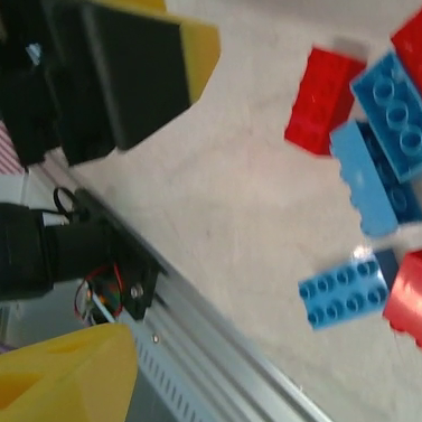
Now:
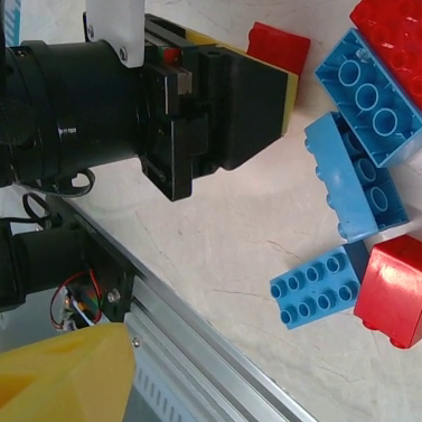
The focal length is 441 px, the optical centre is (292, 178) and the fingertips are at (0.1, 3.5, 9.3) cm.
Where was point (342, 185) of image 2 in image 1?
[365, 186]
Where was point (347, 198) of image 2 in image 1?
[369, 198]
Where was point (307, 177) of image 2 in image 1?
[337, 184]
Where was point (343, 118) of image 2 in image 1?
[370, 128]
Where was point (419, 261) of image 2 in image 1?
out of view
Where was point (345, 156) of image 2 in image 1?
[368, 158]
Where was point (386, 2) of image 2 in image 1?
out of view
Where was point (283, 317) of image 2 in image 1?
[310, 318]
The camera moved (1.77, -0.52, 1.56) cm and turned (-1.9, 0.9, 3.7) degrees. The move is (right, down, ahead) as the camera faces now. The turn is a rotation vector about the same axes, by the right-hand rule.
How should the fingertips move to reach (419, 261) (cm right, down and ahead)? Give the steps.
In image 1: out of view, so can't triangulate
Estimated depth ≈ 19.9 cm
Right of the camera = (x − centre x) × depth ÷ focal length = (419 − 292) × 19.9 ÷ 441 = 5.7 cm
Down from the camera = (y − centre y) × depth ÷ focal length = (261 − 178) × 19.9 ÷ 441 = 3.7 cm
From the fingertips = (right, down, depth) − fingertips = (5.7, 3.7, 19.9) − (0.1, 3.5, 9.3) = (5.6, 0.2, 10.6) cm
Would closing now pinch that exact spot? no
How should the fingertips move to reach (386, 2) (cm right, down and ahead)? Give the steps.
In image 1: out of view, so can't triangulate
Estimated depth ≈ 20.6 cm
Right of the camera = (x − centre x) × depth ÷ focal length = (386 − 292) × 20.6 ÷ 441 = 4.4 cm
Down from the camera = (y − centre y) × depth ÷ focal length = (2 − 178) × 20.6 ÷ 441 = -8.2 cm
From the fingertips = (right, down, depth) − fingertips = (4.4, -8.2, 20.6) − (0.1, 3.5, 9.3) = (4.3, -11.7, 11.3) cm
Would closing now pinch that exact spot? no
